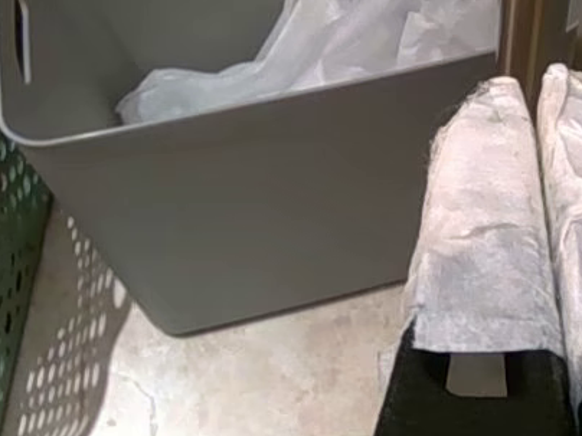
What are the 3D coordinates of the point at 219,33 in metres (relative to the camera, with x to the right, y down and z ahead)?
(-0.060, -0.163, 0.828)

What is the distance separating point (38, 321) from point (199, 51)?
26.6 centimetres

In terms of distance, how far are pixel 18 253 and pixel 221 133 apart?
305mm

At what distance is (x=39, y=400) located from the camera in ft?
2.622

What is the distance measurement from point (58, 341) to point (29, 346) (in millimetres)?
23

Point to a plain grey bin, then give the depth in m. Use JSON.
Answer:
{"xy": [249, 197], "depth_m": 0.631}

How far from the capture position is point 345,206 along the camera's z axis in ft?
2.183

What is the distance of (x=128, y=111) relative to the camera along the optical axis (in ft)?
2.756

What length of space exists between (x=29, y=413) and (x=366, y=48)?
1.297 ft

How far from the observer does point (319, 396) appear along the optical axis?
2.494 feet

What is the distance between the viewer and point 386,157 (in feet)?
2.023

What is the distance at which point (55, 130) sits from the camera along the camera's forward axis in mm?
664

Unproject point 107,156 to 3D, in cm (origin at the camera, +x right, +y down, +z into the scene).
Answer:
(-10.4, -3.8, 56.9)

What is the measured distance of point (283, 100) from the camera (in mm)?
544

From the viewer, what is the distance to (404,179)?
25.44 inches
